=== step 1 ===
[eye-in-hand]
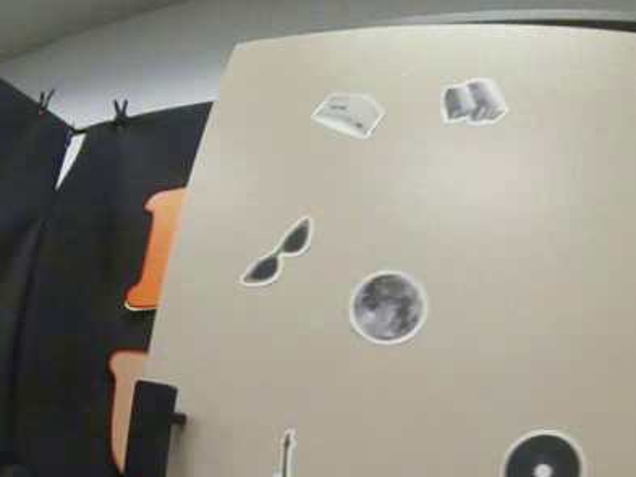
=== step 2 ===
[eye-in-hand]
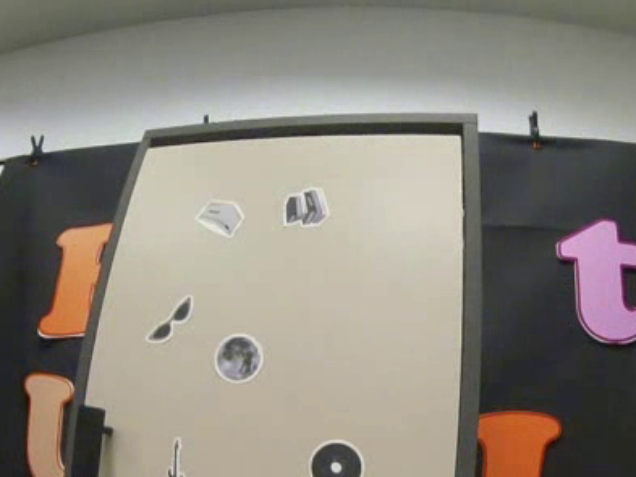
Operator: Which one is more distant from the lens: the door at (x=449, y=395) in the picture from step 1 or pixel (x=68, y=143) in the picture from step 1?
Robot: Pixel (x=68, y=143) in the picture from step 1.
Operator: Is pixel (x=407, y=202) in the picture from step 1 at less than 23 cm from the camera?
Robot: No.
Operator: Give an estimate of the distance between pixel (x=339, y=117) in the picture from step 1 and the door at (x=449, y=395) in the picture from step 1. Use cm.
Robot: 23.3 cm.
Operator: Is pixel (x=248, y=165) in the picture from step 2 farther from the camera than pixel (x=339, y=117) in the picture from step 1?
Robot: Yes.
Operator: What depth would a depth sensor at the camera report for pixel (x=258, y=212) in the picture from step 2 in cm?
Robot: 53.1 cm.
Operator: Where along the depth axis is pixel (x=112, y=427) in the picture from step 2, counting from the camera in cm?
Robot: 45.3 cm.
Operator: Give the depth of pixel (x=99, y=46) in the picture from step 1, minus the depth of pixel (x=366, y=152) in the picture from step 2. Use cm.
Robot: 138.8 cm.
